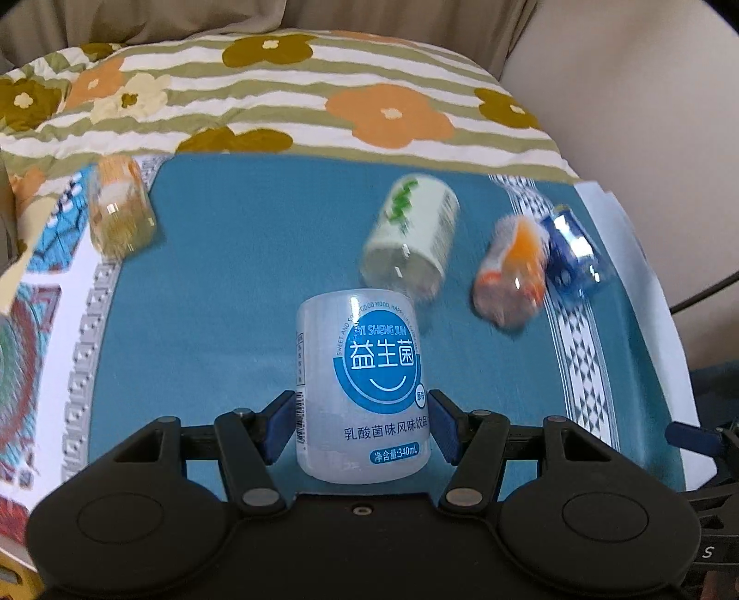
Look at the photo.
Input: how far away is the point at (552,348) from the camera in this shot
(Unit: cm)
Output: Approximately 28.3 cm
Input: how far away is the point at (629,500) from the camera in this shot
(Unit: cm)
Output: Approximately 4.8 cm
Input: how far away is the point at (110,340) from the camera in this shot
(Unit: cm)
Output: Approximately 21.8 cm
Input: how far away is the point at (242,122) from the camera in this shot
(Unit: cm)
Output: Approximately 60.7 cm
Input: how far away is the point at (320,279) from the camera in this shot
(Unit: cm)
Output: Approximately 27.2 cm
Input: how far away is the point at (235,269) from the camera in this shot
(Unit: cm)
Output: Approximately 26.3 cm
